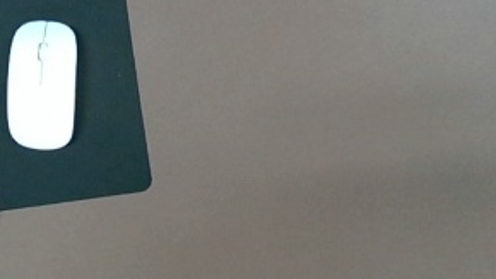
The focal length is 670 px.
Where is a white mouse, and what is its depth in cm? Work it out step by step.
Position in the image: (45, 45)
Edges: (41, 21), (41, 149)
Size in pixels = 149 − 21 = 128 px
Physical size ≈ 11.2 cm
Depth = focal length × physical size ÷ size in pixels = 670 × 11.2 ÷ 128 = 58.6 cm
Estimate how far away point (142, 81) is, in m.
0.60
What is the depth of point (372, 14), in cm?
60.1
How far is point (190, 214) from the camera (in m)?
0.61
